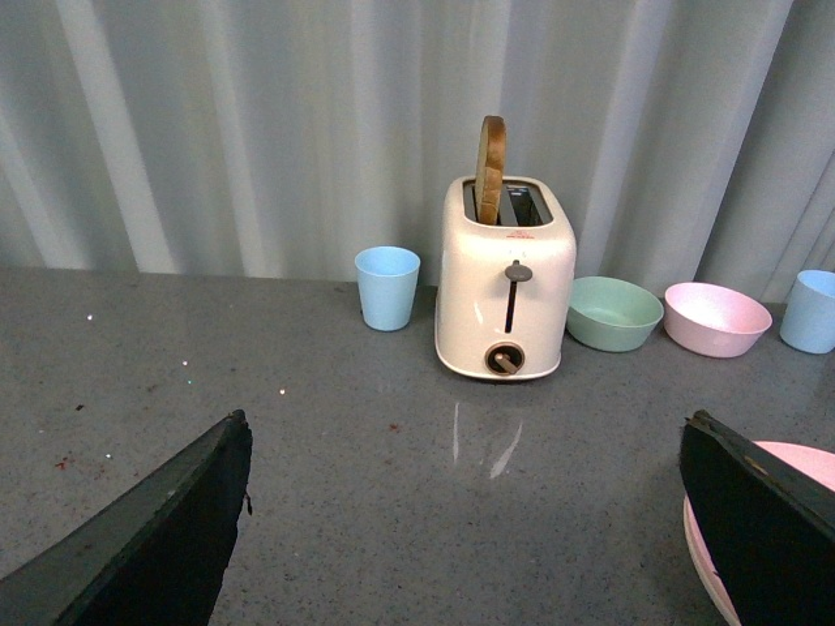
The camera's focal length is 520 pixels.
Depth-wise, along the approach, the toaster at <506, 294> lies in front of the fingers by 362 mm.
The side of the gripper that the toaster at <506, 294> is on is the right.
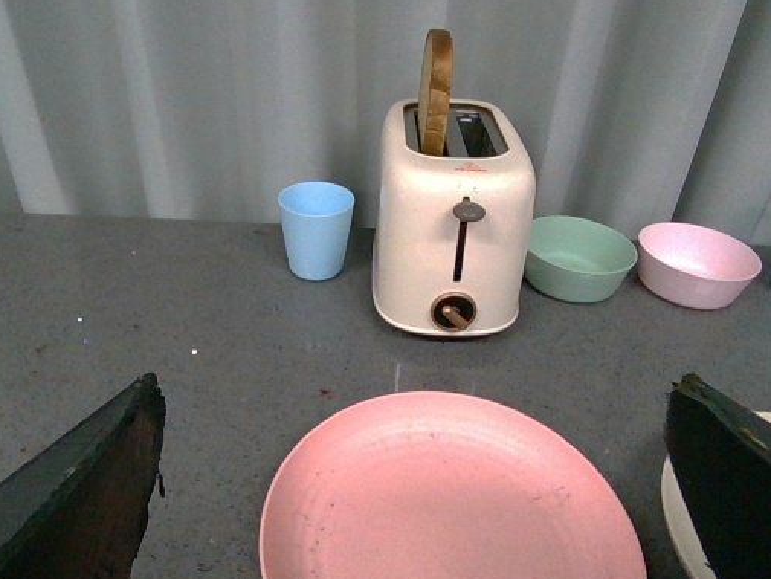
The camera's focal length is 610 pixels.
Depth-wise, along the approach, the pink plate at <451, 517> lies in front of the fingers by 194 mm.
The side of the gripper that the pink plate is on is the right.
